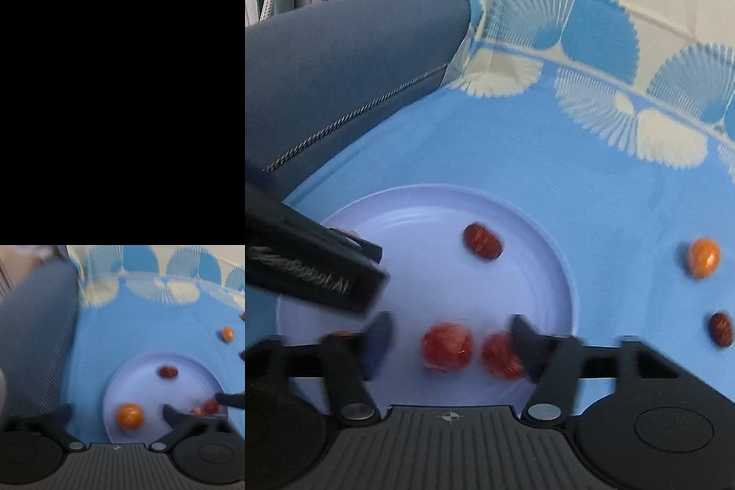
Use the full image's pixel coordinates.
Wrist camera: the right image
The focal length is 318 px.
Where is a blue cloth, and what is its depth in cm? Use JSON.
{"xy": [603, 198], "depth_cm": 30.2}
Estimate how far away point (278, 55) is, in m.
0.227
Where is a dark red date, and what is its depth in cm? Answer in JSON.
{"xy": [482, 242], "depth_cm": 24.0}
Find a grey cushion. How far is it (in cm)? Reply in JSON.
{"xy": [319, 101], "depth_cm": 28.0}
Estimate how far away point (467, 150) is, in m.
0.347
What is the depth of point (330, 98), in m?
0.290
